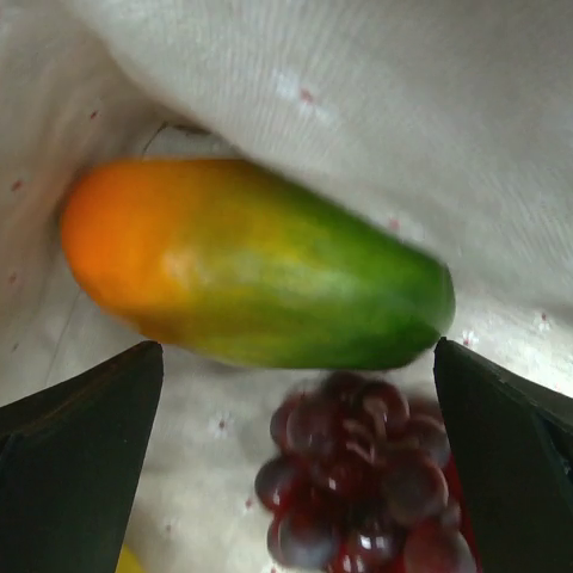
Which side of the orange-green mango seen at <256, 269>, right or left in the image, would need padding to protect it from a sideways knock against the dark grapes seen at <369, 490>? Right
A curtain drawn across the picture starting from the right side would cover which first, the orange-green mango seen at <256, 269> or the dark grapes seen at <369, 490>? The dark grapes
